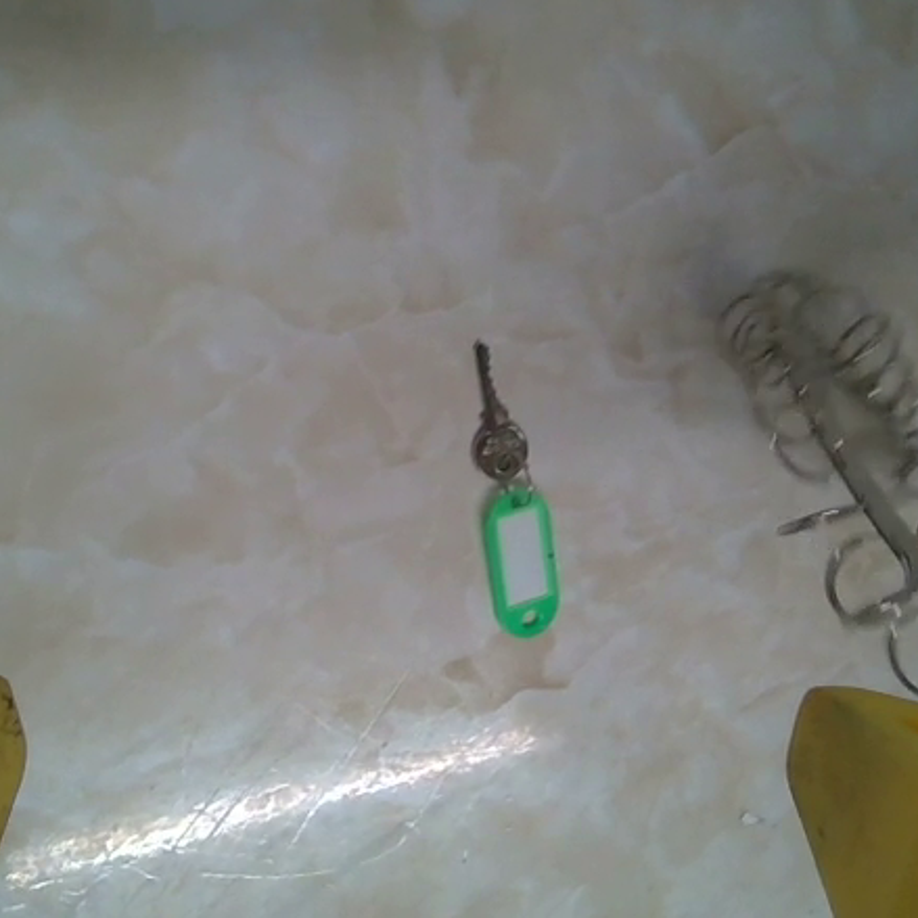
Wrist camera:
How far must I translate sideways so my jaws align with the key at (515, 553), in inches? Answer: 1.3 inches to the right
How far must I push the gripper forward so the fingertips line up with the key at (515, 553), in inches? Answer: 5.6 inches
